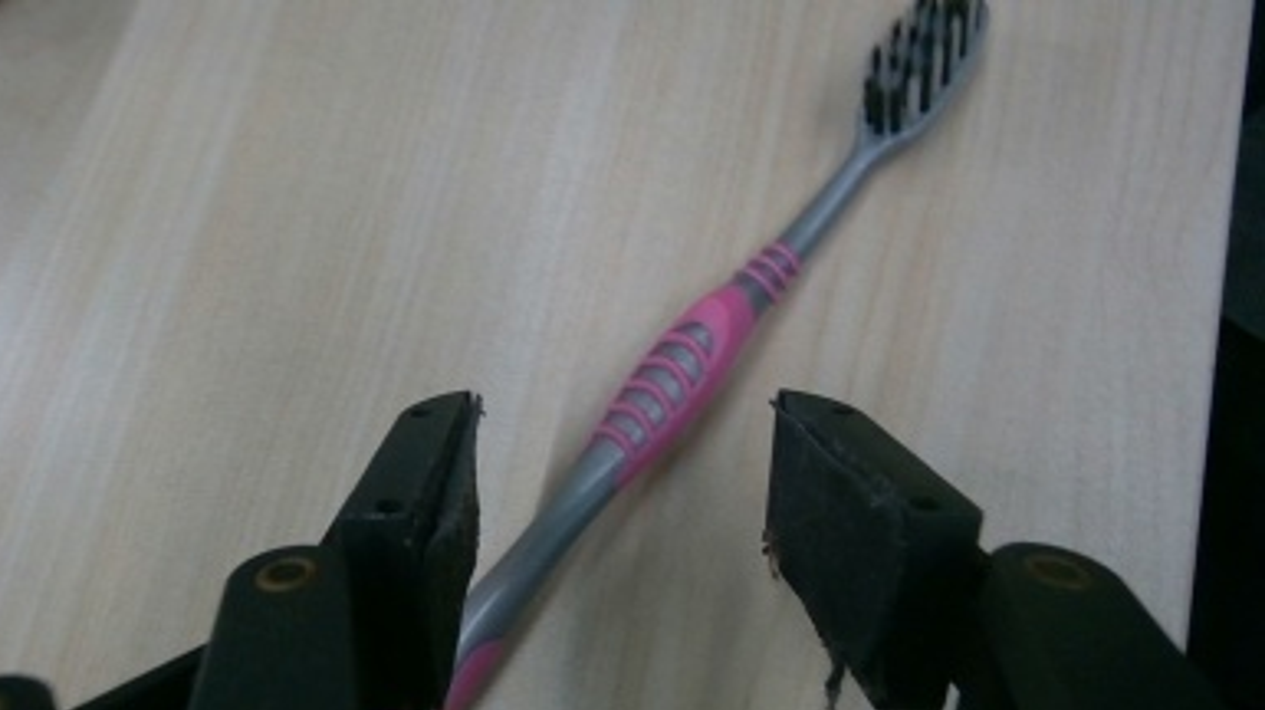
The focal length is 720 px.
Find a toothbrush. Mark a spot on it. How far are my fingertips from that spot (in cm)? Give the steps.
Where the fingertips would meet: at (629, 442), depth: about 11.4 cm
Toothbrush: at (924, 57), depth: about 12.1 cm
Ahead = object depth - fingertip depth = 12.1 - 11.4 = 0.7 cm
Right of the fingertips: about 5.1 cm
Down from the fingertips: about -6.5 cm
Distance = sqrt(ahead^2 + right^2 + down^2) = sqrt(0.7^2 + 5.1^2 + (-6.5)^2) = 8.3 cm
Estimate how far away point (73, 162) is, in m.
0.164
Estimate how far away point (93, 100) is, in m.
0.166
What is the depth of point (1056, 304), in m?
0.121
